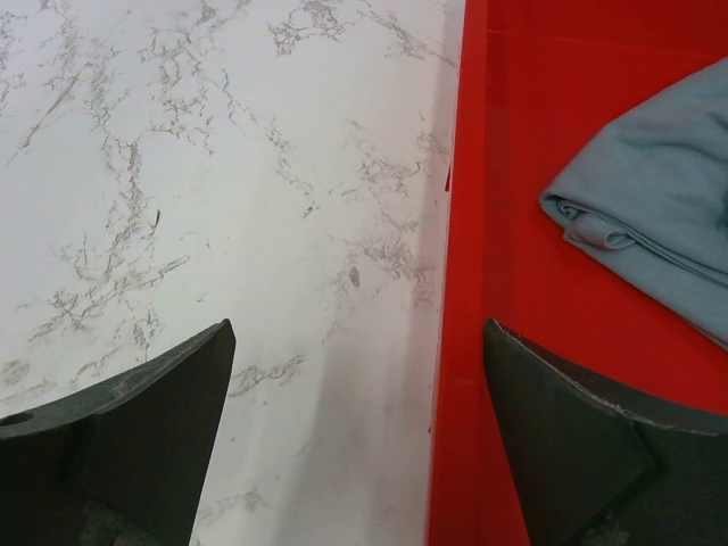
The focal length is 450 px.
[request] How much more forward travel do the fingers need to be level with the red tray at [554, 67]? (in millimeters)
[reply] 274 millimeters.
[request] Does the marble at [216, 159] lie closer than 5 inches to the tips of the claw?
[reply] No.
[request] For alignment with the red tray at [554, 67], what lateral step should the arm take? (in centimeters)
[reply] 15.9 centimeters to the right.
